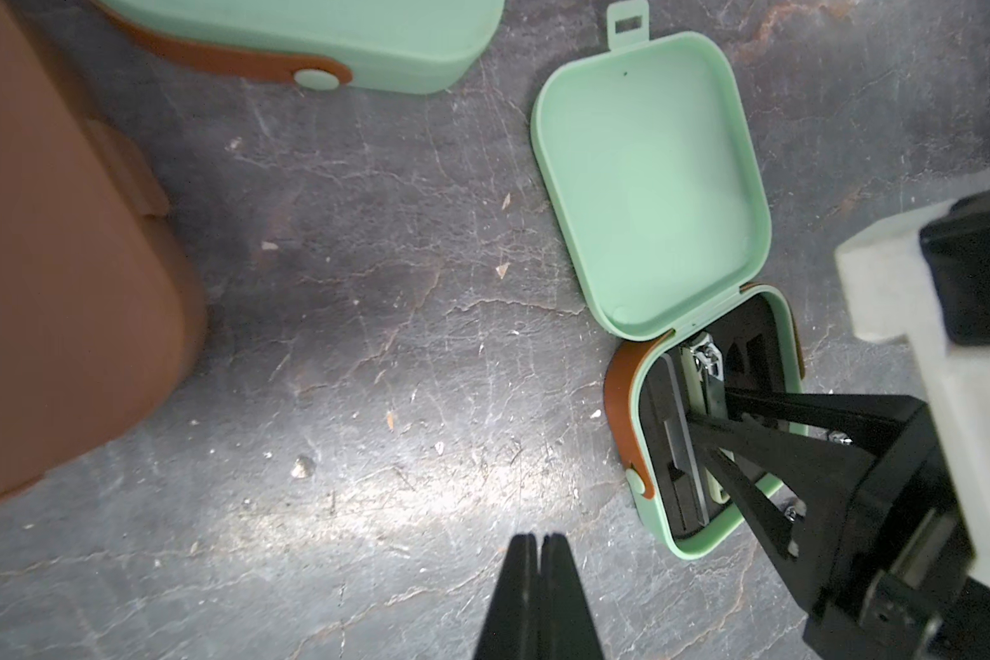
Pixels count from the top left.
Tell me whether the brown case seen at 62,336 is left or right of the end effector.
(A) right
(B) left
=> B
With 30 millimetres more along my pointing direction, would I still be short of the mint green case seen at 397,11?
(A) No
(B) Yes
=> B
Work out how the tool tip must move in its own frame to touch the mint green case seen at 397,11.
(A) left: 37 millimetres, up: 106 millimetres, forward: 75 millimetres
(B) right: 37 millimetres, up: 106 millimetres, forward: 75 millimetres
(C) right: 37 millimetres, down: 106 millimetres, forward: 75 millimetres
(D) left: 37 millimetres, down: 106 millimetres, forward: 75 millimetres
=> A
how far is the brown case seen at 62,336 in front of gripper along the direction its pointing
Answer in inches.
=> 0.7 inches
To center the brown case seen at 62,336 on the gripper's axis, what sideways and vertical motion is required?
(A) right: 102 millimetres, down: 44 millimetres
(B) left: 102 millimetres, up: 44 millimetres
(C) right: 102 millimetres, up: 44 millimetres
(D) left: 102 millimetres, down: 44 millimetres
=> B
